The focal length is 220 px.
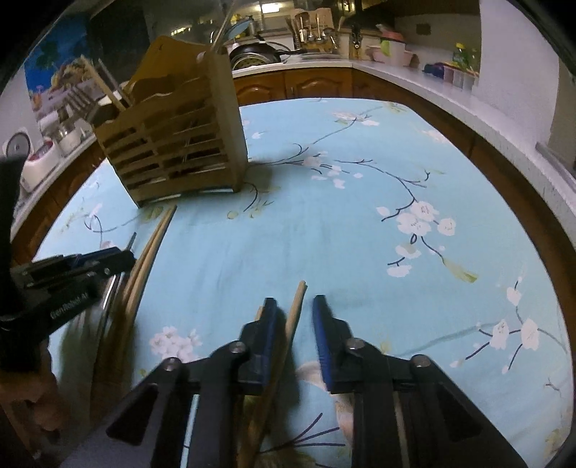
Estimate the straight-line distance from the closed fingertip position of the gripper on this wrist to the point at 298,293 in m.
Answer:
0.009

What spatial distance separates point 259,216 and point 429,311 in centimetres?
14.4

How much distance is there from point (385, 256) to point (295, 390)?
4.00 inches

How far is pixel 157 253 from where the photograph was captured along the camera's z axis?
0.17m

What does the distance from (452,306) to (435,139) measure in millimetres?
280

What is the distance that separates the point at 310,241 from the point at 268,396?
0.11 m

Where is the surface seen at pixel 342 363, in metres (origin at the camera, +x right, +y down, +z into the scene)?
(0.017, 0.040, 0.068)

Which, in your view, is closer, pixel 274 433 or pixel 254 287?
pixel 274 433

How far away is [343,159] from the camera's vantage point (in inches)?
8.86

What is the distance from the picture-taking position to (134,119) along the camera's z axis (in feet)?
0.45

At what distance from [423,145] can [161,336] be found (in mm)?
355

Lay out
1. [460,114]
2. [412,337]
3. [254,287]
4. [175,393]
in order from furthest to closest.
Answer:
[460,114], [254,287], [412,337], [175,393]

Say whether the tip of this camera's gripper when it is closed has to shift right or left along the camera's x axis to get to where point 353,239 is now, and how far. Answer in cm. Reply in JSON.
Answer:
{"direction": "right", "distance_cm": 4.2}

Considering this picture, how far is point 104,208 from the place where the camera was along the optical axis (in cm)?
23.9

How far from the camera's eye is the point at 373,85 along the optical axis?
0.66 meters

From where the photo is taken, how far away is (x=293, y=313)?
0.12 meters

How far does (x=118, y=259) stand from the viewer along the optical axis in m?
0.14

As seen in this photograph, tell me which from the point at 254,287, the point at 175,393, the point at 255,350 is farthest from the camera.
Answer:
the point at 254,287

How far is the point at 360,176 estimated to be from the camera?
202mm

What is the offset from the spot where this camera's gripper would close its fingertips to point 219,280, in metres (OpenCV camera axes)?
(-0.051, -0.014, 0.015)

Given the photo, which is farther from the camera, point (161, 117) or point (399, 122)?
point (399, 122)

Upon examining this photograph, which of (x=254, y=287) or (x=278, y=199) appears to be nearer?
(x=254, y=287)

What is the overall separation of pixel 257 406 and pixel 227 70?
25.9cm

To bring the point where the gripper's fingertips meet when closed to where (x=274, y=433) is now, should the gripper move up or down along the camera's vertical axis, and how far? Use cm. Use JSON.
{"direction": "down", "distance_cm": 5.8}

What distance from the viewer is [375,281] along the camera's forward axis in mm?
131

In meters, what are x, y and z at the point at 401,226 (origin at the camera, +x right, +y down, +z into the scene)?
(0.084, -0.016, 0.157)

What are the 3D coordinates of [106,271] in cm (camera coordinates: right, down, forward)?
(-14.8, 1.9, 12.9)
